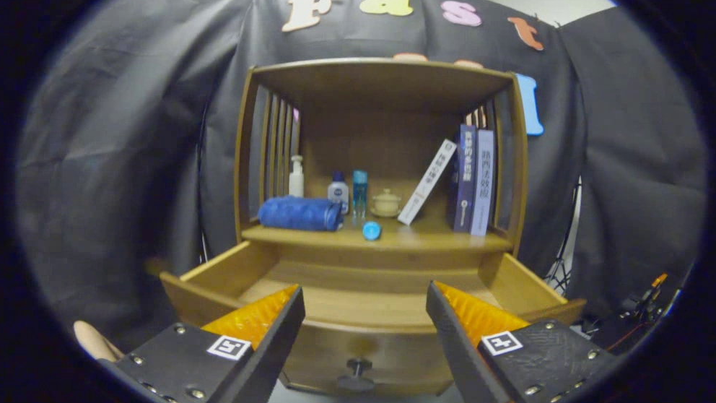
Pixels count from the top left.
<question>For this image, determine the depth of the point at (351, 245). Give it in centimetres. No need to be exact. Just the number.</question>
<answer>40</answer>
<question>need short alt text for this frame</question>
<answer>Gripper facing wooden cabinet with open drawer</answer>
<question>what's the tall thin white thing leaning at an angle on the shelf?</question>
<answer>a book</answer>
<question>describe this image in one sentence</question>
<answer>A gripper's two orange-padded jaws face a small wooden cabinet with an open drawer and a shelf of assorted items, set against black cloth.</answer>
